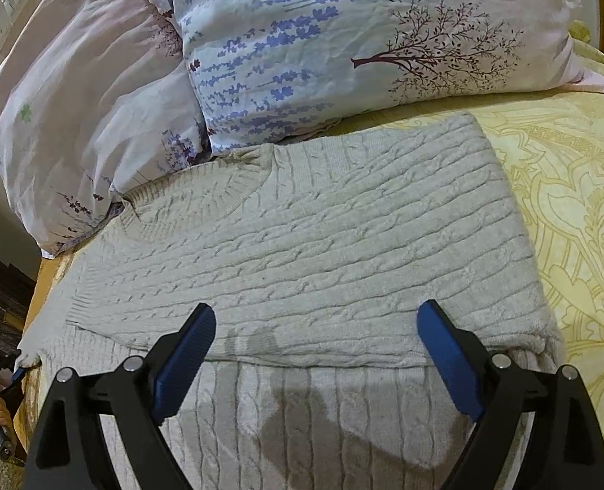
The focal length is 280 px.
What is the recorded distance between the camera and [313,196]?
0.18m

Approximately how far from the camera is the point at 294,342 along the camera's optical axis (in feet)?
0.45

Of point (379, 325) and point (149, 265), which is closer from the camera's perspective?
point (379, 325)

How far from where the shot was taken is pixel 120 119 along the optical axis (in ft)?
0.74

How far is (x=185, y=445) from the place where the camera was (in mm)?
122

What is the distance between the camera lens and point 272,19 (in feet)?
0.48

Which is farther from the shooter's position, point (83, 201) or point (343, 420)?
point (83, 201)

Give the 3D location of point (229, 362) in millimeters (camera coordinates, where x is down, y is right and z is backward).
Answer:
(67, -42, -144)

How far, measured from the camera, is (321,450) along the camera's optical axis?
0.10 meters

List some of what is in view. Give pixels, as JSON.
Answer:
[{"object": "grey cable-knit sweater", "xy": [319, 246]}]

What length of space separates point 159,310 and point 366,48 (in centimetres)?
24.8

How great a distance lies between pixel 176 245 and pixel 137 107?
153 mm

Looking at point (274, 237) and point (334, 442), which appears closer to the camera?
point (334, 442)

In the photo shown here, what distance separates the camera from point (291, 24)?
14.9 cm

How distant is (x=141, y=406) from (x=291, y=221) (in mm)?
144

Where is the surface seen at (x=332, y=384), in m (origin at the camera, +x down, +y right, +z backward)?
(0.066, 0.013, -0.117)

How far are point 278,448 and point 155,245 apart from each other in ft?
0.68

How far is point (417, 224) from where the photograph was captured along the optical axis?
0.461 ft
